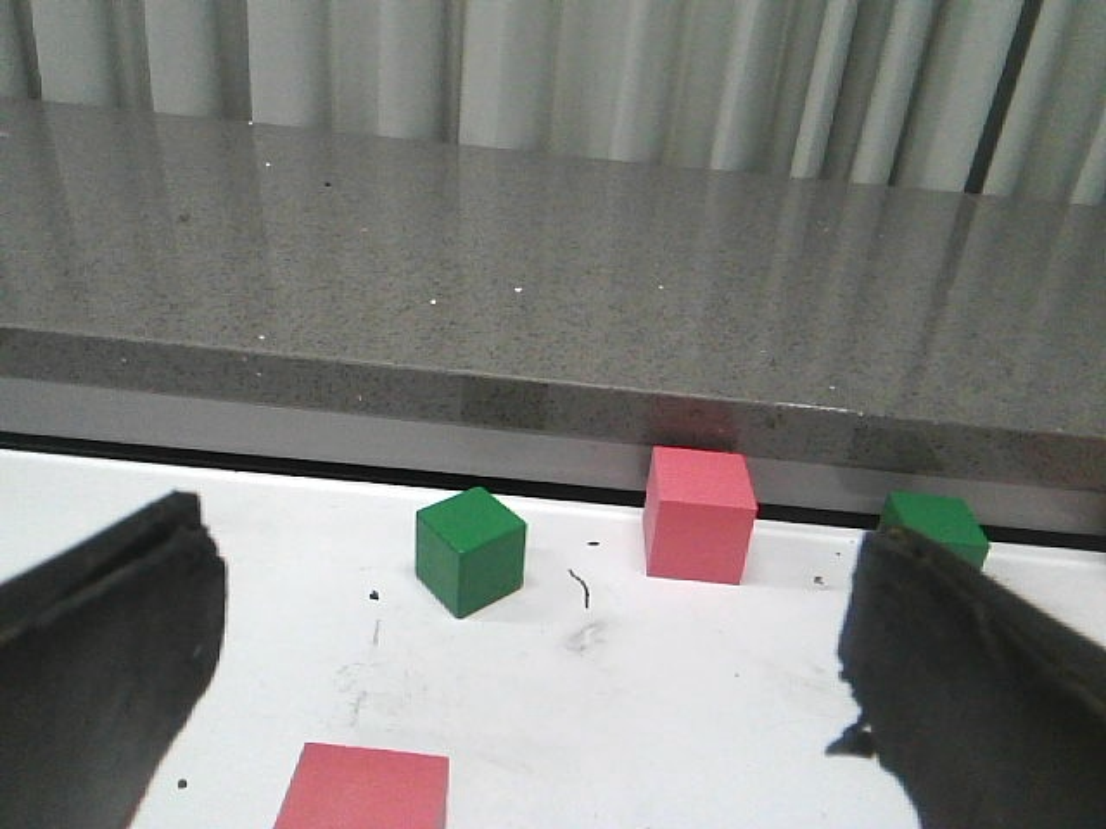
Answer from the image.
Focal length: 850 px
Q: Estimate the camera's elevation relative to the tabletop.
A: 14.1 inches.
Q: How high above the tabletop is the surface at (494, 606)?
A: 0.0 inches.
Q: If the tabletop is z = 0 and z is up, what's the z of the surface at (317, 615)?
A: 0.0 inches.
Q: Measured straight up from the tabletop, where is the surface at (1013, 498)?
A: 1.5 inches.
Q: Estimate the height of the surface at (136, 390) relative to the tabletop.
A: 2.1 inches.
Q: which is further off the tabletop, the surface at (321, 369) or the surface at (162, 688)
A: The surface at (162, 688).
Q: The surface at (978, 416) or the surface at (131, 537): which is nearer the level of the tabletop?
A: The surface at (978, 416).
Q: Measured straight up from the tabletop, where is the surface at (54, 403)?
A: 1.4 inches.
